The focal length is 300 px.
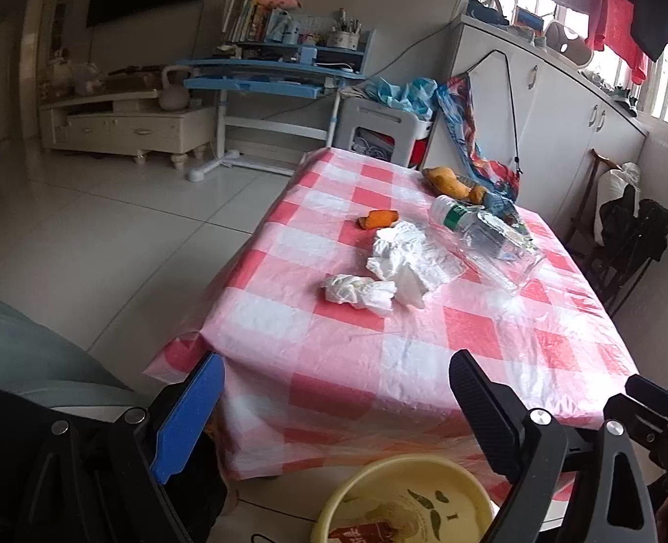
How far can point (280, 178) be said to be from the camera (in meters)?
1.47

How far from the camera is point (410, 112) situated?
109.1 cm

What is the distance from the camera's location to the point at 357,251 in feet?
1.02

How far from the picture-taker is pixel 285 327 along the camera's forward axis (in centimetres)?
21.2

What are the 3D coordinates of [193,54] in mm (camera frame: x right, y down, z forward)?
(-832, -1281, 1294)

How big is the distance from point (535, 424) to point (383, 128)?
51.43 inches

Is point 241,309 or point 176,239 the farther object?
point 176,239

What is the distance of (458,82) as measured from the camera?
1.02 metres

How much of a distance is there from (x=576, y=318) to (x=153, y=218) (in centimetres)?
128.0

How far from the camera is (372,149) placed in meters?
1.28

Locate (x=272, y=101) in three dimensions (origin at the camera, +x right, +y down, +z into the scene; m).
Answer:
(-0.329, -0.905, 1.408)

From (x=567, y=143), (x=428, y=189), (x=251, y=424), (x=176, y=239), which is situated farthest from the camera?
(x=567, y=143)

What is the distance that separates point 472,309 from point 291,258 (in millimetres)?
182

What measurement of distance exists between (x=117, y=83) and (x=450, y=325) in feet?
6.86

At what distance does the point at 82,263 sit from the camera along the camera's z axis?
75.6cm

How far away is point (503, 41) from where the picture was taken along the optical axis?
858 mm

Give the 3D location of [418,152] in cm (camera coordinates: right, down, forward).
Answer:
(38.1, -53.5, 125.2)

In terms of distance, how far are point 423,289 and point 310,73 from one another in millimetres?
1076

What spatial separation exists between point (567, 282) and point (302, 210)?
40.5 centimetres

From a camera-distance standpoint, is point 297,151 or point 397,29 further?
point 297,151

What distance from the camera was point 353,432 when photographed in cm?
23.9

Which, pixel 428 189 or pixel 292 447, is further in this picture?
pixel 428 189

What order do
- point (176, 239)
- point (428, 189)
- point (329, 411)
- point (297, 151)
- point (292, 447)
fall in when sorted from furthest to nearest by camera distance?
point (297, 151)
point (176, 239)
point (428, 189)
point (292, 447)
point (329, 411)
